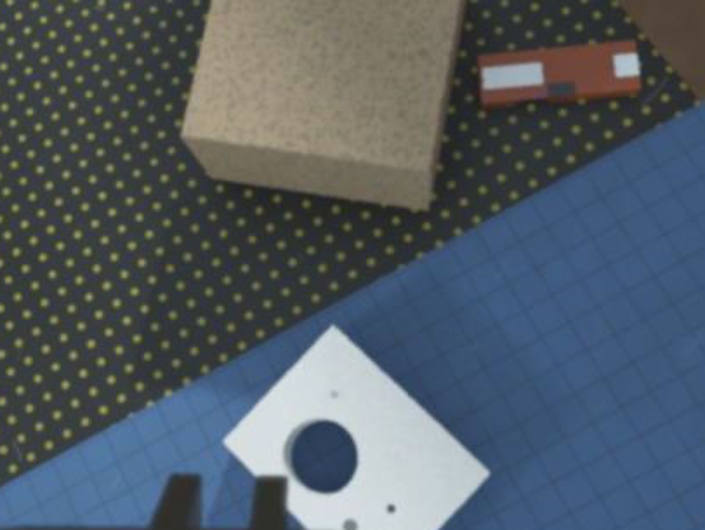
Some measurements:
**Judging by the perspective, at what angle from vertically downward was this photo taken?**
roughly 13 degrees

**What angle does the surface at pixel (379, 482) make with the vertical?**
roughly 90 degrees

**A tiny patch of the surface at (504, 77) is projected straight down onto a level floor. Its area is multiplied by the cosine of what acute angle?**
roughly 0 degrees

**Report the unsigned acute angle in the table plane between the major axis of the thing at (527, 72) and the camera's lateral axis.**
roughly 3 degrees

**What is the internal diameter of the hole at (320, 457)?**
roughly 35mm

